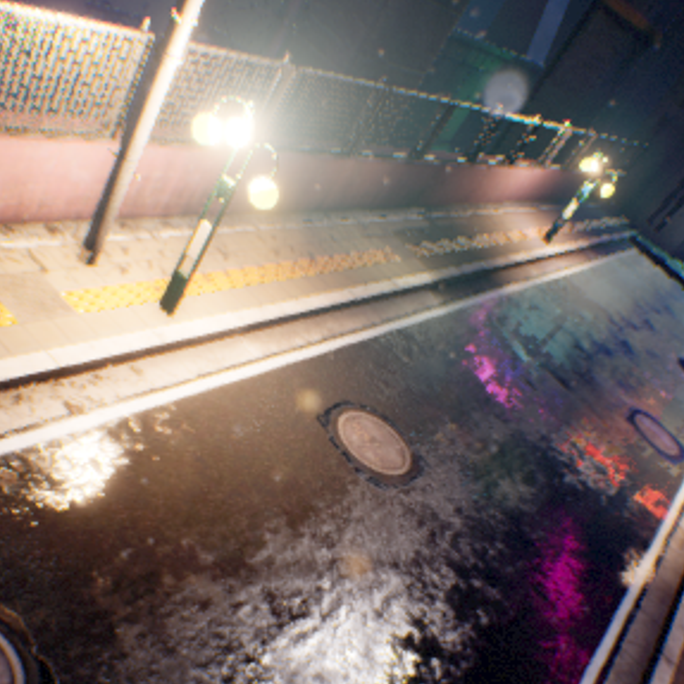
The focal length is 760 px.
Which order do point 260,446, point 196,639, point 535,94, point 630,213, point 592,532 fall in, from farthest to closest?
point 630,213 > point 535,94 > point 592,532 > point 260,446 > point 196,639

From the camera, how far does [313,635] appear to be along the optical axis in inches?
251

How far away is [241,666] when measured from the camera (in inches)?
226

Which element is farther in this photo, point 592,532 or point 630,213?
point 630,213

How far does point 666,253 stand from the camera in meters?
29.3

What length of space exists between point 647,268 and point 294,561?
22.8 metres

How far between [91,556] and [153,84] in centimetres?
447

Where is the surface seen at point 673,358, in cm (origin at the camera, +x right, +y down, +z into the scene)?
(842, 59, 1980)

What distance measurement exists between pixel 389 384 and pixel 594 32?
751 inches

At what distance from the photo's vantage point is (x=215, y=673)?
219 inches

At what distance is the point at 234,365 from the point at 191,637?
387 centimetres

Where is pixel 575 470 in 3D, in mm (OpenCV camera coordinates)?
(3623, 2074, 11745)

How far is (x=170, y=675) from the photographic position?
5.34 metres

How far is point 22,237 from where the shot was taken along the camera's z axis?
329 inches

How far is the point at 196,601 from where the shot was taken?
6004mm

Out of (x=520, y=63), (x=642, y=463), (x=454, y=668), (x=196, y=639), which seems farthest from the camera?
(x=520, y=63)

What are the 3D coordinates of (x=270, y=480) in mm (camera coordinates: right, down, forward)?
(-743, 1468, 7721)

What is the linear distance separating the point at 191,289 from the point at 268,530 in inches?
137

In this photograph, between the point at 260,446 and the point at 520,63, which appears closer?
the point at 260,446

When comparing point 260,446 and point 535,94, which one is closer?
point 260,446

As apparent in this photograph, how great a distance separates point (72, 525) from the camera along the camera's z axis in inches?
235

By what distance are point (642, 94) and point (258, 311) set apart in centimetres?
5868

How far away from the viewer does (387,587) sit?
736cm
